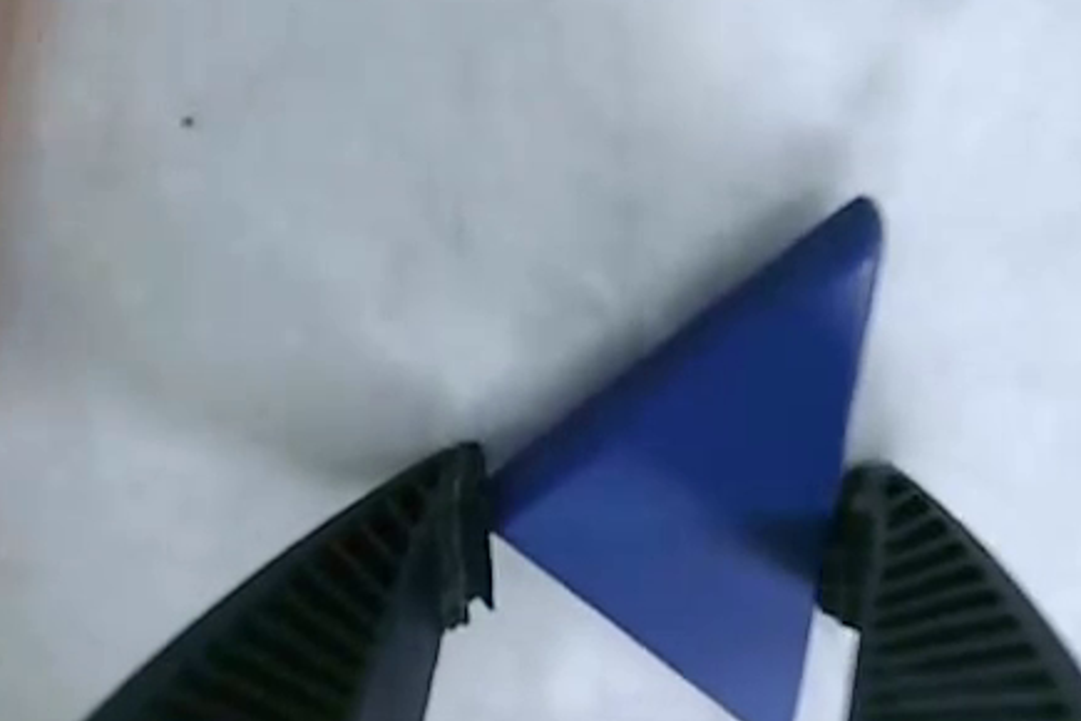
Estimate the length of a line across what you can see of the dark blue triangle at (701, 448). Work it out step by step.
True size ≈ 2.6 cm
Edge pixels: (565, 422), (838, 475)
Size in pixels = √((838 - 565)² + (475 - 422)²) = 278 px
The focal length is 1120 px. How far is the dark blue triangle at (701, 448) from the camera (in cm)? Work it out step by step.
Depth = focal length · true size / size in pixels = 1120 · 2.6 / 278 = 10.5 cm
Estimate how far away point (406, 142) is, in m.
0.094
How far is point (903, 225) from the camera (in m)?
0.097
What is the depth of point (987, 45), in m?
0.089
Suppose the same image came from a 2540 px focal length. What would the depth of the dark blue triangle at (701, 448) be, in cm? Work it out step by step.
Depth = focal length · true size / size in pixels = 2540 · 2.6 / 278 = 23.8 cm
